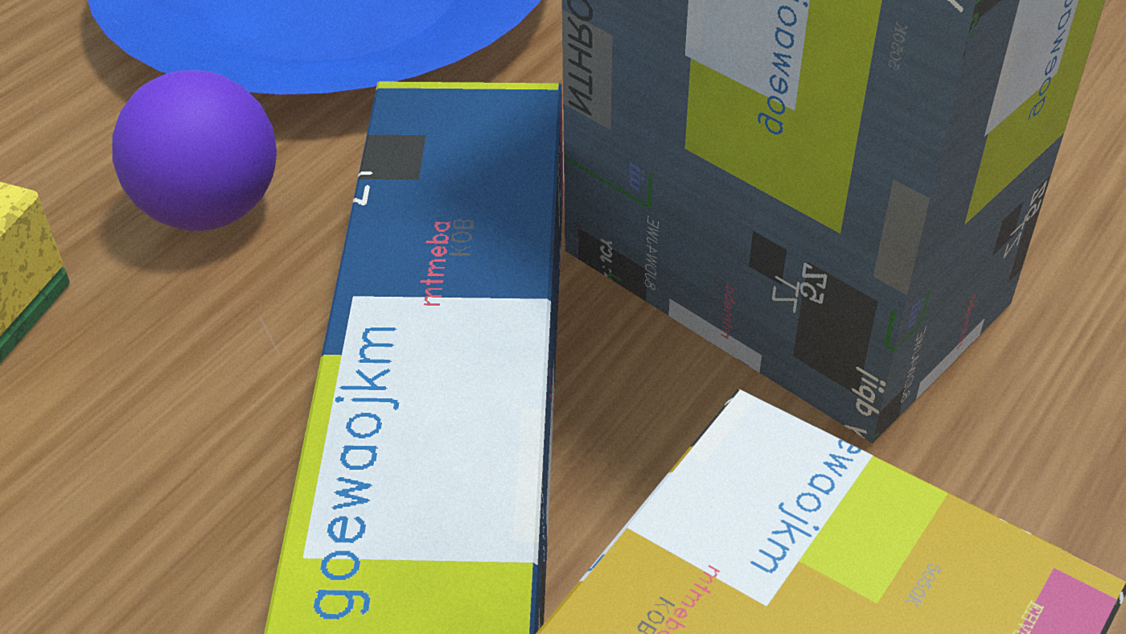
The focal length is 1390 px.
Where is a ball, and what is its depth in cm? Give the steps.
Location: (194, 150)
Edge pixels: (113, 150), (276, 150)
Size in the image = 276 − 113 = 163 px
Actual size ≈ 4.3 cm
Depth = focal length × actual size / size in the image = 1390 × 4.3 / 163 = 36.7 cm
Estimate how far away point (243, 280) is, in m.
0.38
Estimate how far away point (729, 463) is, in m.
0.23
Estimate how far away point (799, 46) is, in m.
0.28
